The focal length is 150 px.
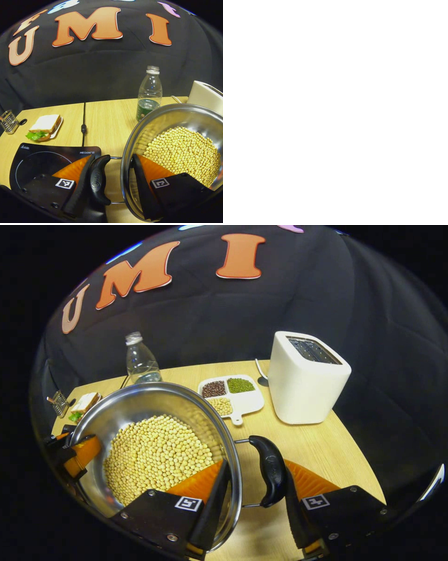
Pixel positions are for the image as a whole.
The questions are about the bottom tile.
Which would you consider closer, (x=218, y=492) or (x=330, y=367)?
(x=218, y=492)

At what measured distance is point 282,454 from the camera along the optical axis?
0.24m

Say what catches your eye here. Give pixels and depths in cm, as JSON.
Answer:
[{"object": "pot", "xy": [137, 400], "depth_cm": 21.4}, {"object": "white toaster", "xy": [307, 377], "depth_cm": 21.3}]

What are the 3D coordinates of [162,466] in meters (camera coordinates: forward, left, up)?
(0.171, 0.090, -0.112)

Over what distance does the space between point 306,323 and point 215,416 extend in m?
0.64

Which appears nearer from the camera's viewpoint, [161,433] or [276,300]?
[161,433]

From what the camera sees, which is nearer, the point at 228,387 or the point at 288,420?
the point at 288,420

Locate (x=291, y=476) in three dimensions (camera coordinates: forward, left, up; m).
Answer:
(0.090, -0.049, -0.074)

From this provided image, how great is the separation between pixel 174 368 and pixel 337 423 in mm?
599

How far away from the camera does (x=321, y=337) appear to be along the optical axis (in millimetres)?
565

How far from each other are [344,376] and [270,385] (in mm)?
205

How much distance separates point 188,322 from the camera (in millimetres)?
510

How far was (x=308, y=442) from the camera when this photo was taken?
25.2 cm

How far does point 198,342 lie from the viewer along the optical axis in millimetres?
572

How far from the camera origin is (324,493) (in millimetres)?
56

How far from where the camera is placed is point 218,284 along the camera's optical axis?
410 mm

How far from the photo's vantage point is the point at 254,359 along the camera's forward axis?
0.65 metres

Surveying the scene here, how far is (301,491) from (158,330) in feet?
2.16
